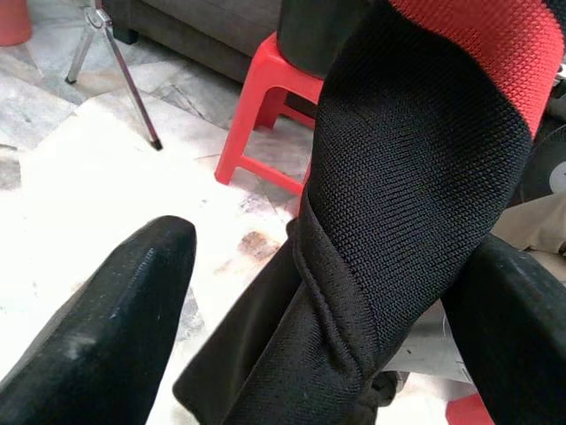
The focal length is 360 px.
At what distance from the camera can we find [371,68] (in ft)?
0.27

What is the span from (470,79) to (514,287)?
0.04m

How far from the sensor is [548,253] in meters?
0.59

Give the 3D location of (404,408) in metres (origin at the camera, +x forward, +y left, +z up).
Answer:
(0.825, -0.271, -0.461)

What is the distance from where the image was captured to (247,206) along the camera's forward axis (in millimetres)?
1027

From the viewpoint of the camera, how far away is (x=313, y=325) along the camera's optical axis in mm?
71

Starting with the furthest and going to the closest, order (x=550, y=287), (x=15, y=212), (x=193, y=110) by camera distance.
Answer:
(x=193, y=110) > (x=15, y=212) > (x=550, y=287)

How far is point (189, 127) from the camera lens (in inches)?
44.89

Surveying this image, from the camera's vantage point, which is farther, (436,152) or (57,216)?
(57,216)

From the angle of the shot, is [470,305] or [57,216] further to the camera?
[57,216]

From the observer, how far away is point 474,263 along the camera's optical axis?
0.08 m

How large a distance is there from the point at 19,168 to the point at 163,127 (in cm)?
39.6

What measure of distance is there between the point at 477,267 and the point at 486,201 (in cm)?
1.5

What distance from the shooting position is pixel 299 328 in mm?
71

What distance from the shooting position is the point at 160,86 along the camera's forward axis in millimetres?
1230

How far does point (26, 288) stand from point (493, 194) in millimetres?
925

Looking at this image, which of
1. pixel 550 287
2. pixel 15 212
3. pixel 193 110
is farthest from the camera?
pixel 193 110

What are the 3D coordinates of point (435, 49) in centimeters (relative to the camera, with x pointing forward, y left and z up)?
(7.5, -3.1, 3.4)

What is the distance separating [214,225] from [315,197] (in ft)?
2.96

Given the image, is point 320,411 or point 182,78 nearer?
point 320,411

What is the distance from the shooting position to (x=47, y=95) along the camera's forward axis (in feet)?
3.54

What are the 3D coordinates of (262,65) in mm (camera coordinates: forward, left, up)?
(818, 61, 336)
